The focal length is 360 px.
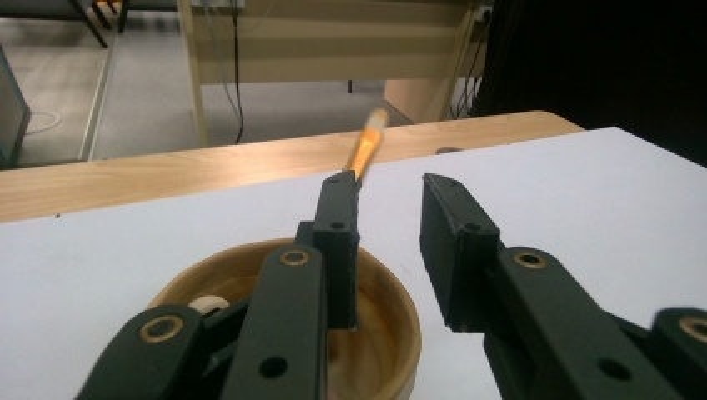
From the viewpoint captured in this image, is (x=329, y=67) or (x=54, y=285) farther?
(x=329, y=67)

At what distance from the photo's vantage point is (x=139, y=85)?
2.10 metres

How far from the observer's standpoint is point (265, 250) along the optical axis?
113 millimetres

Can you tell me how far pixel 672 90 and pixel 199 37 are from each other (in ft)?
4.43

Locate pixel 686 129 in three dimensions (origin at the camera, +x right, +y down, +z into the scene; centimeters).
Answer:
(72.2, -15.4, 77.9)

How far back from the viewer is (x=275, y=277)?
68 mm

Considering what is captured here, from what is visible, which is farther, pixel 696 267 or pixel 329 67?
pixel 329 67

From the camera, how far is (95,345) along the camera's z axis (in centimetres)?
16.4

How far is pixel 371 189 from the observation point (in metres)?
0.29

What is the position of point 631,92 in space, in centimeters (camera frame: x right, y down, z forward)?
(68.9, -26.7, 88.9)

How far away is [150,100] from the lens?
195.8 centimetres

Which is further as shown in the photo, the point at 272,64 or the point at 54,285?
the point at 272,64

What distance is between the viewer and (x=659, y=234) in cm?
28.8

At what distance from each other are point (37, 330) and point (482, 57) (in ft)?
5.86

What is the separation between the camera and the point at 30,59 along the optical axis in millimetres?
2223

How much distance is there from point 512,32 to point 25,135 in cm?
201.0

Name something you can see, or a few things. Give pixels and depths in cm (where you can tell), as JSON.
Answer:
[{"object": "gold-handled brush", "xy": [367, 145]}, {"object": "tan wooden cup", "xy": [392, 334], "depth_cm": 11.5}]

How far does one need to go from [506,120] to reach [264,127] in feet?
5.02
